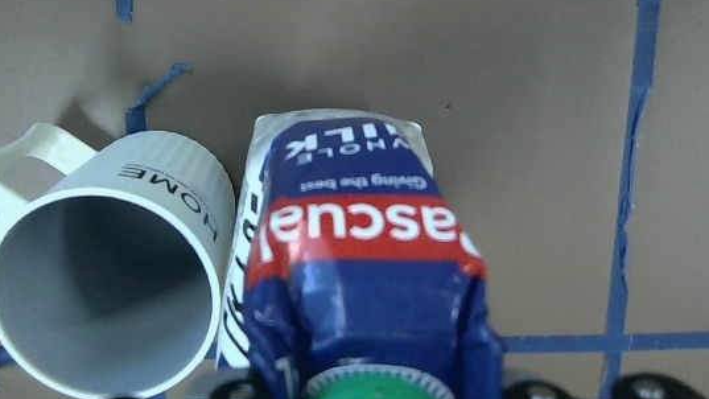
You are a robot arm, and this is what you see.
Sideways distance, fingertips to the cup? 10.0 cm to the left
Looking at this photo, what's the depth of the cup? 28.2 cm
